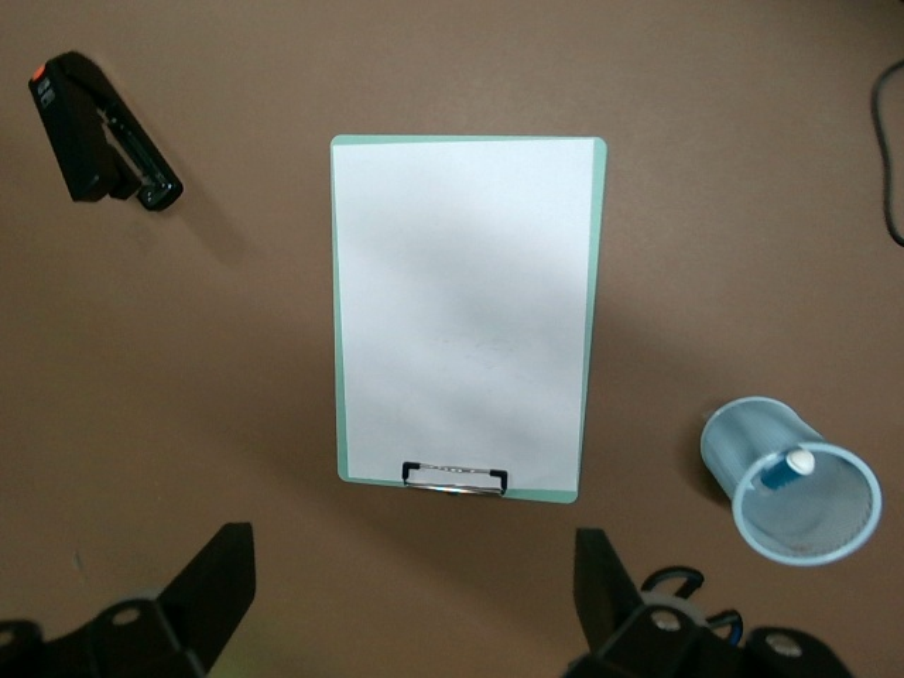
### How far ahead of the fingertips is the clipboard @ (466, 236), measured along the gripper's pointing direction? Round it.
30 centimeters.

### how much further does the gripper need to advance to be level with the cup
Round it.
24 centimeters.

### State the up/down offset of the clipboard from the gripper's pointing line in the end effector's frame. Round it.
Up by 11 centimeters.

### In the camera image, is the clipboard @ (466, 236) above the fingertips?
Yes.

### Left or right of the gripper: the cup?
Right.

